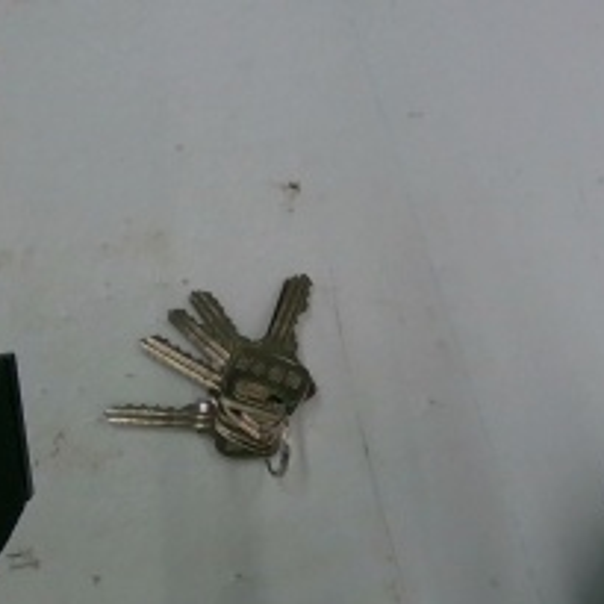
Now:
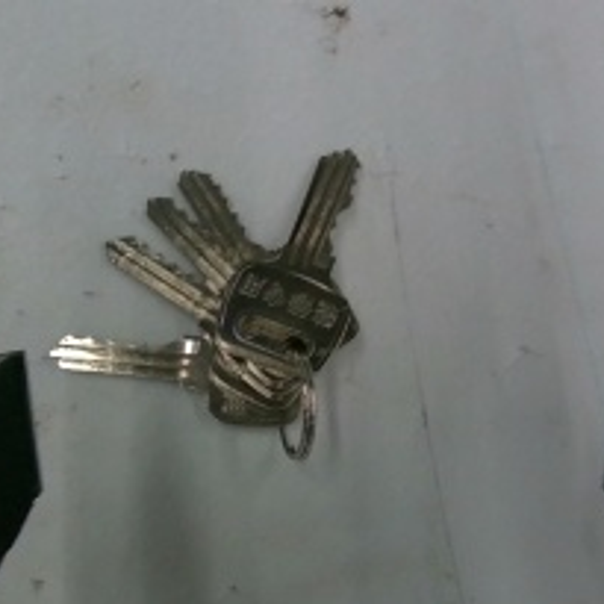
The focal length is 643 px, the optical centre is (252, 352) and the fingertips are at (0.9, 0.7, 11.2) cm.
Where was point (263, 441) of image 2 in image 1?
[254, 469]
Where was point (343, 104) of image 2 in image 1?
[299, 244]
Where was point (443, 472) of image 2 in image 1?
[381, 486]
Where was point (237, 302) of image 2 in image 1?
[233, 373]
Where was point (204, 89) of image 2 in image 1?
[205, 237]
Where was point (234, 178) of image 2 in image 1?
[227, 294]
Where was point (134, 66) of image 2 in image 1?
[156, 223]
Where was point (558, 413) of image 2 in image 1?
[458, 443]
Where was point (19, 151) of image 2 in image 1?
[78, 281]
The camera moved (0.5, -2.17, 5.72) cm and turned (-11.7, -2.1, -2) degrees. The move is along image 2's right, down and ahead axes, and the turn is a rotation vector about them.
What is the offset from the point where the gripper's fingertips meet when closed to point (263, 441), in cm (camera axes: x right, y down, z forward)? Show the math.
Match in image 1: (254, 469)
Lens distortion: small
Corrected for the turn = (254, 469) rotated by (11.7, 2.1, 2) degrees = (276, 337)
Parallax in y = 337 − 441 = -104 px
Pixels from centre = 337 − 352 = -15 px
Depth = (focal length × move down − pixels from centre × move ahead) ÷ parallax = (643 × (-2.17) − (-15) × 5.72) ÷ (-104) = (-1395.31 − (-85.8)) ÷ (-104) = -1309.51 ÷ (-104) = 12.6 cm
Right of the camera = (x − centre x) × depth ÷ focal length = (263 − 252) × 12.6 ÷ 643 = 0.2 cm
Down from the camera = (y − centre y) × depth ÷ focal length = (441 − 352) × 12.6 ÷ 643 = 1.7 cm
From the fingertips = (right, down, depth) − fingertips = (0.2, 1.7, 12.6) − (0.9, 0.7, 11.2) = (-0.7, 1.0, 1.4) cm
Would the fingertips close on that exact spot? maybe
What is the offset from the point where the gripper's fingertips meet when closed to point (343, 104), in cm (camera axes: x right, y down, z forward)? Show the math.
Match in image 1: (299, 244)
Lens distortion: small
Corrected for the turn = (299, 244) rotated by (11.7, 2.1, 2) degrees = (333, 104)
Parallax in x = 333 − 343 = -10 px
Pixels from centre = 333 − 252 = 81 px
Depth = (focal length × move right − pixels from centre × move ahead) ÷ parallax = (643 × 0.5 − 81 × 5.72) ÷ (-10) = (321.5 − 463.32) ÷ (-10) = -141.82 ÷ (-10) = 14.2 cm
Right of the camera = (x − centre x) × depth ÷ focal length = (343 − 252) × 14.2 ÷ 643 = 2.0 cm
Down from the camera = (y − centre y) × depth ÷ focal length = (104 − 352) × 14.2 ÷ 643 = -5.5 cm
From the fingertips = (right, down, depth) − fingertips = (2.0, -5.5, 14.2) − (0.9, 0.7, 11.2) = (1.1, -6.2, 3.0) cm
Would the fingertips close on that exact spot? no
